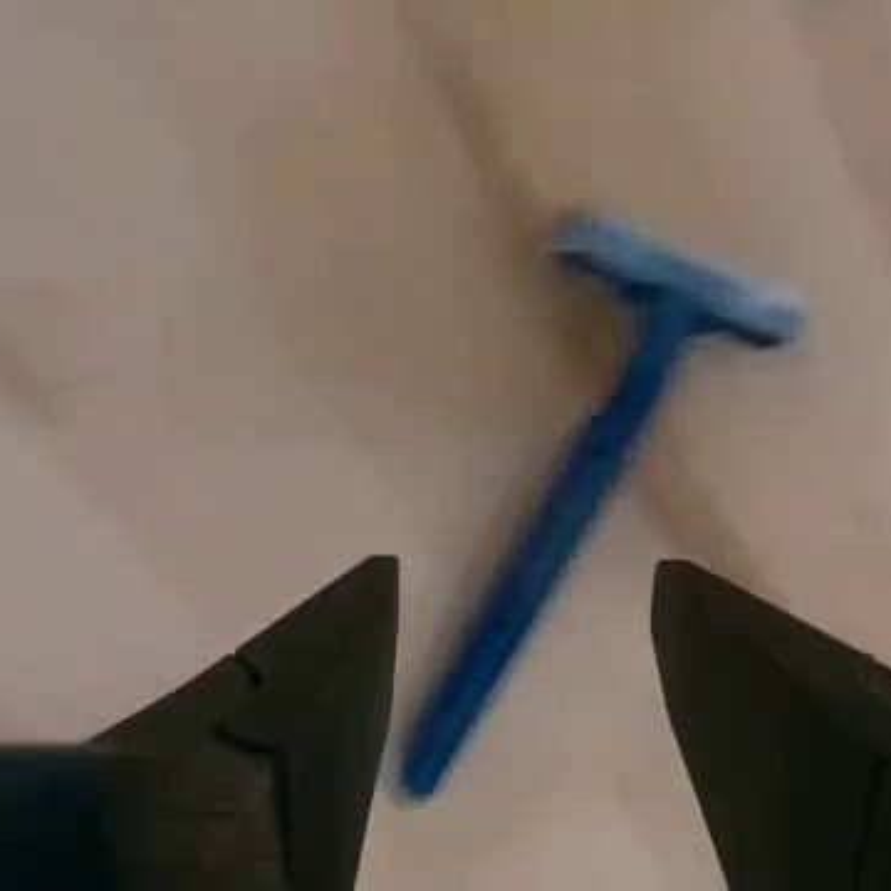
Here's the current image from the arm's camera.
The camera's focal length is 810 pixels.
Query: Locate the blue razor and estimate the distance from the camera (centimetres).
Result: (602, 466), 14 cm
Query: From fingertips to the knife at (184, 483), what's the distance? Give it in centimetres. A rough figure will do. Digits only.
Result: can't see any knife
